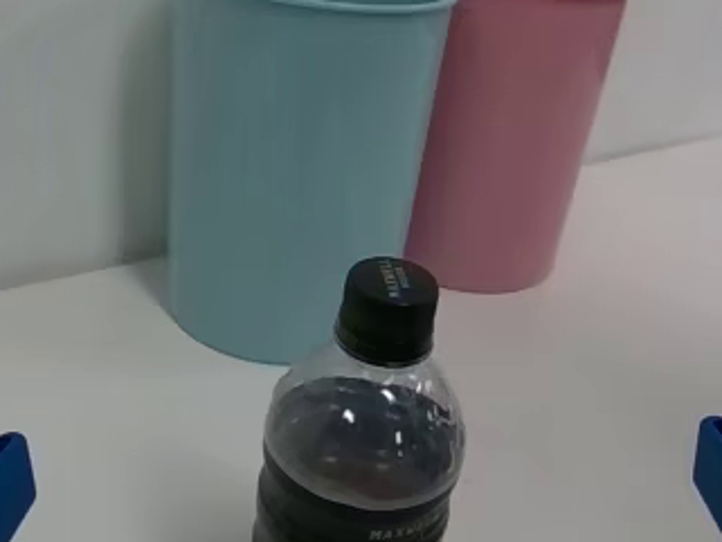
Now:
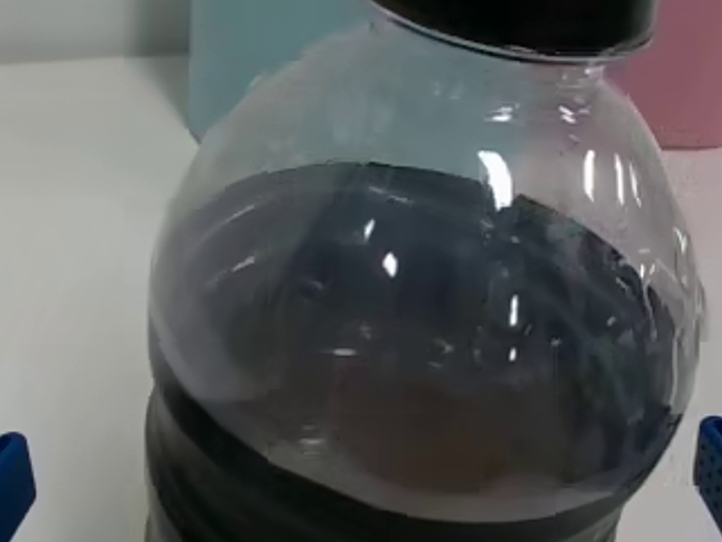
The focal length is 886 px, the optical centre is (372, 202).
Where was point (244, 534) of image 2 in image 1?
[314, 528]
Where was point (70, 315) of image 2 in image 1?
[132, 457]
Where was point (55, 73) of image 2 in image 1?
[67, 284]
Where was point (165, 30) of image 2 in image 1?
[138, 242]
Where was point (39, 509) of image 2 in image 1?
out of view
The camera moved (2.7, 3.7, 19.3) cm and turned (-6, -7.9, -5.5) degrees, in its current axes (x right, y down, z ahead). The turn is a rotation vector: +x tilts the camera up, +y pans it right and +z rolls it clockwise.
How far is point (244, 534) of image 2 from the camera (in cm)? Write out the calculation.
Match in image 1: (314, 528)
Lens distortion: small
Corrected for the turn = (314, 528) rotated by (6, 7.9, 5.5) degrees = (411, 425)
Parallax in x = 411 − 244 = 167 px
Pixels from centre = 411 − 372 = 39 px
Depth = (focal length × move right − pixels from centre × move ahead) / parallax = (886 × 2.7 − 39 × 19.3) / 167 = (2392.2 − 752.7) / 167 = 1639.5 / 167 = 9.8 cm
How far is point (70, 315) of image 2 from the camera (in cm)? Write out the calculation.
Match in image 1: (132, 457)
Lens distortion: small
Corrected for the turn = (132, 457) rotated by (6, 7.9, 5.5) degrees = (245, 336)
Parallax in x = 245 − 70 = 175 px
Pixels from centre = 245 − 372 = -127 px
Depth = (focal length × move right − pixels from centre × move ahead) / parallax = (886 × 2.7 − (-127) × 19.3) / 175 = (2392.2 − (-2451.1)) / 175 = 4843.3 / 175 = 27.7 cm
